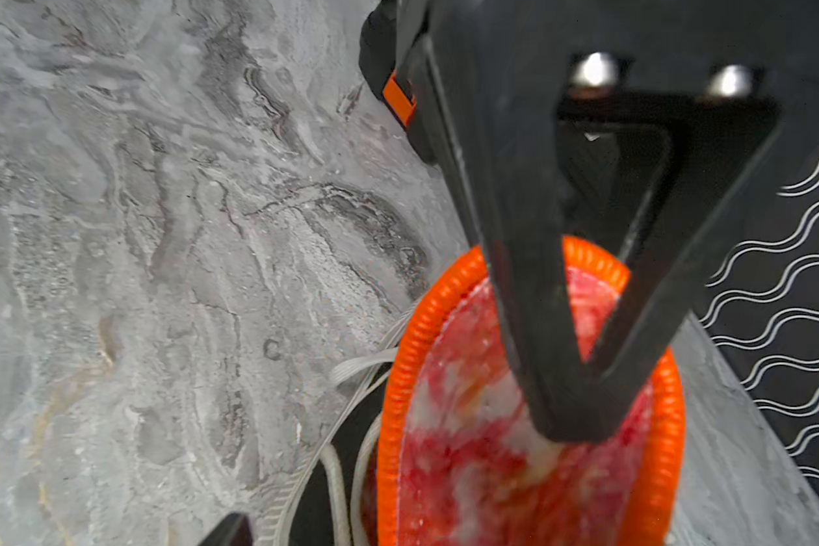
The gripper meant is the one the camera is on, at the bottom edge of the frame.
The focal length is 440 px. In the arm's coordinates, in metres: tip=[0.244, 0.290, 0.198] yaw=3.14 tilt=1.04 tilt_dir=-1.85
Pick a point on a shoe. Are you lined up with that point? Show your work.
Shoe: pixel (317, 528)
Going straight down, the gripper lands at: (392, 538)
Offset right in the picture ~ 0.010 m (as if seen from straight overhead; perspective puts the point's pixel left of the landing spot)
Offset up in the picture ~ 0.006 m
Picture right, in the arm's axes = (cos(yaw), sin(yaw)) = (cos(3.14), sin(3.14)) = (-1.000, 0.002)
Picture up, in the arm's axes = (-sin(yaw), cos(yaw)) = (-0.002, -1.000)
Move = offset right * picture right + offset up * picture up = 0.010 * (-1.000, 0.002) + 0.006 * (-0.002, -1.000) = (-0.010, -0.006) m
New position = tip + move = (0.244, 0.290) + (-0.010, -0.006) = (0.234, 0.284) m
Distance to move = sqrt((-0.010)**2 + (-0.006)**2) = 0.012 m
Lined up (within 0.02 m)? 0.012 < 0.02, so yes
